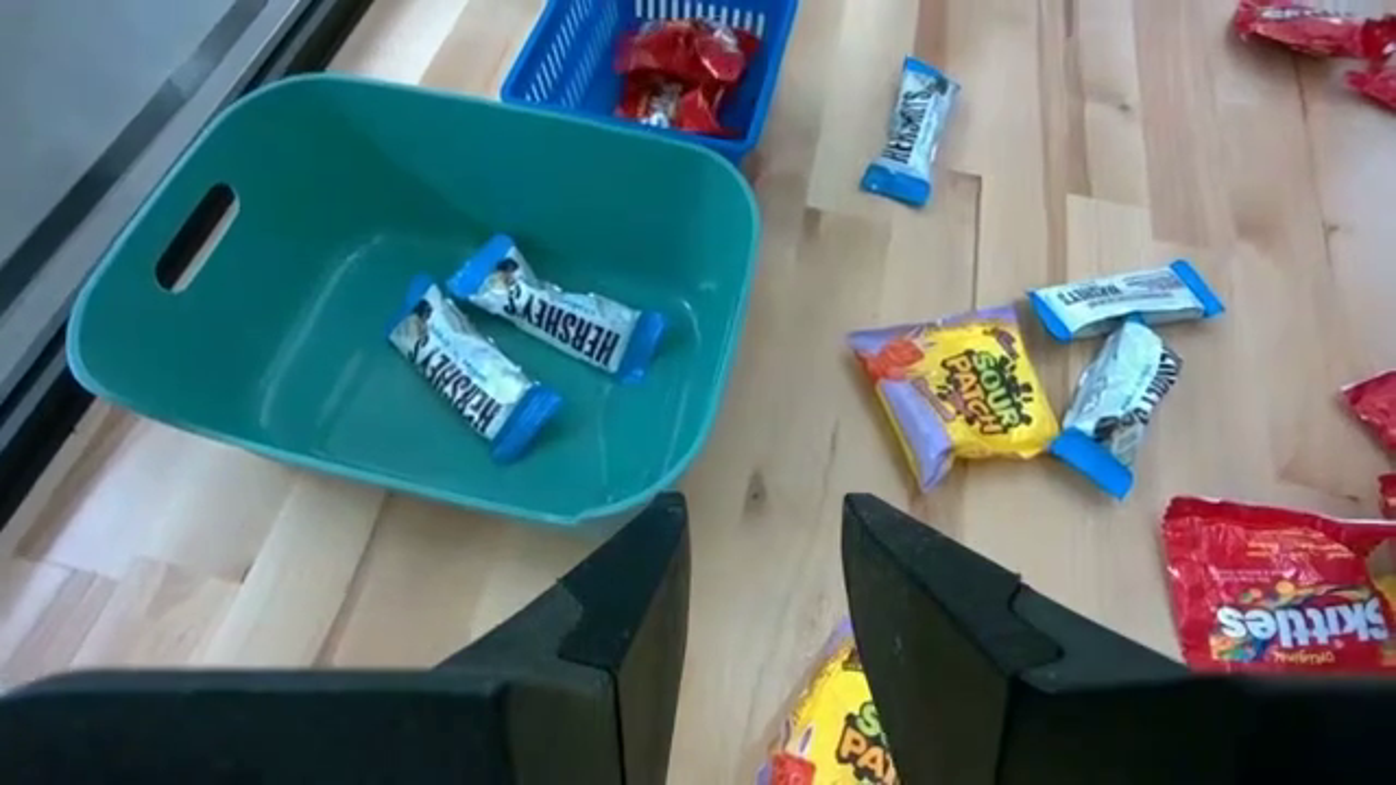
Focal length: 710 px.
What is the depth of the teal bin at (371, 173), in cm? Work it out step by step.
Actual size: about 15.2 cm
Edge pixels: (368, 480), (462, 97)
Size in the image = sqrt((462 - 368)^2 + (480 - 97)^2) = 394 px
Distance from the camera = focal length * actual size / size in the image = 710 * 15.2 / 394 = 27.4 cm
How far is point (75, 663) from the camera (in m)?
0.24
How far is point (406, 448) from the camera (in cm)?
28.1
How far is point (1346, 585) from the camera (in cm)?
25.5
